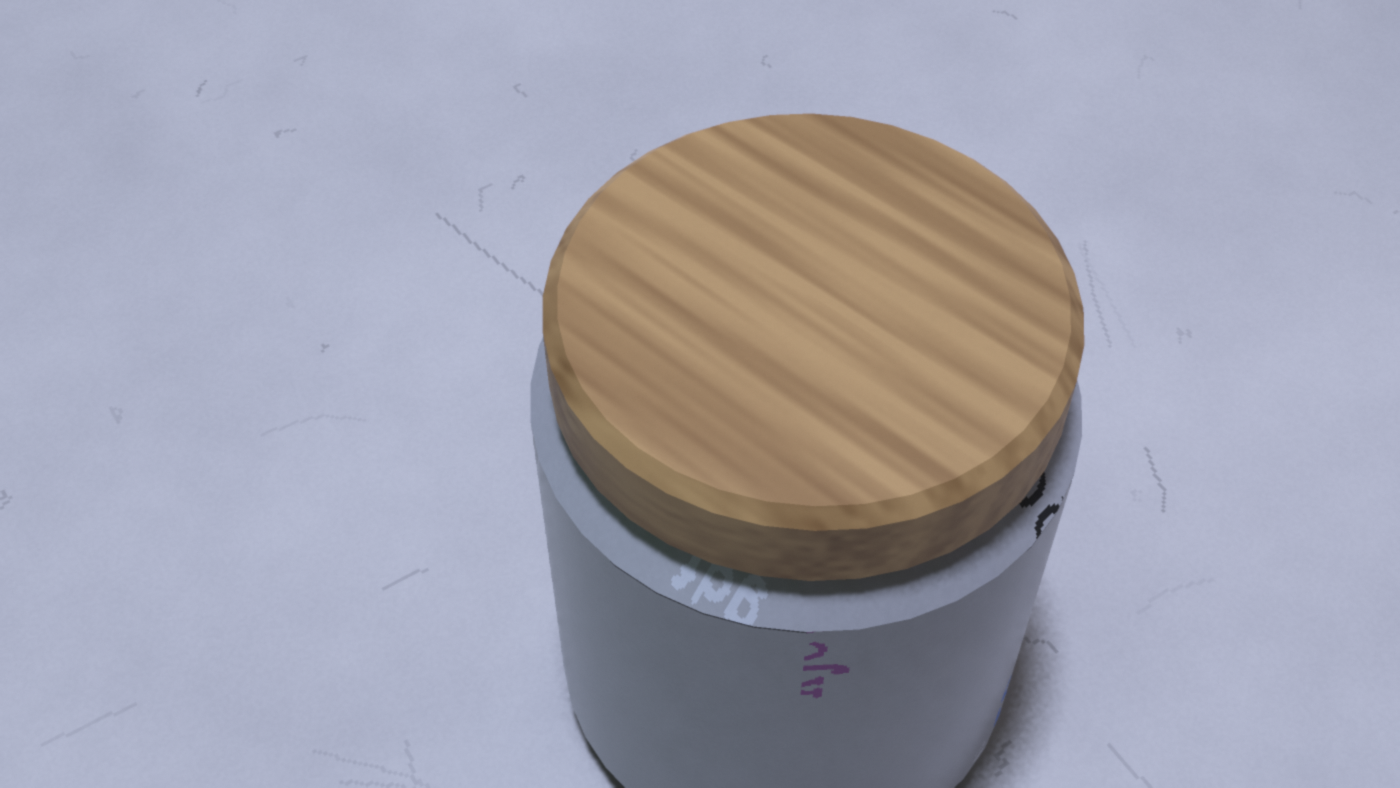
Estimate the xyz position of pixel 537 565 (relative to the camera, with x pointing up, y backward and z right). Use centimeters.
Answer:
(-3.0, -29.7, -2.9)

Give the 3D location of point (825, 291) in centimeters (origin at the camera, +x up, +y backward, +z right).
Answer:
(1.3, -21.0, 1.6)

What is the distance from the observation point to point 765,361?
8.02 inches

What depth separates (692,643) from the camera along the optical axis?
0.213m

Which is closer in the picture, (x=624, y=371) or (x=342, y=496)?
(x=624, y=371)

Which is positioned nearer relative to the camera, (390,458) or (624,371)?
(624,371)

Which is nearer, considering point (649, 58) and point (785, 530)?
point (785, 530)

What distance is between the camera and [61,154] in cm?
35.8

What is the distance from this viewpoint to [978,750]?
264 millimetres

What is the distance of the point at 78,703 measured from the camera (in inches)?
11.05

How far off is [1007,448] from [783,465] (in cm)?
2.6

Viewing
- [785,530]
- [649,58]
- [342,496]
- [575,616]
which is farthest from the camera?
[649,58]

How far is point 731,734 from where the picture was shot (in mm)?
229

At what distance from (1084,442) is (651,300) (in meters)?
0.131

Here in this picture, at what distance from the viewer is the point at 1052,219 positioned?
34.7 cm

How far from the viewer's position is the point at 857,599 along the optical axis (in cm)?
20.4

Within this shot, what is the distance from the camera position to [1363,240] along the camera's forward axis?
343mm

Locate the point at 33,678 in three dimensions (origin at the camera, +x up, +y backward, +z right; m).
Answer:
(-0.048, -0.284, -0.112)

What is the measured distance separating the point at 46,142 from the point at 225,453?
0.315ft

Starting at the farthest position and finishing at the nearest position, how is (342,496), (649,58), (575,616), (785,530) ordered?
(649,58) → (342,496) → (575,616) → (785,530)

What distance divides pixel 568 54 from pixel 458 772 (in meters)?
0.172

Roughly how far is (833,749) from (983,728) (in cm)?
3.6

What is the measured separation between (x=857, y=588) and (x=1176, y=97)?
0.674 ft
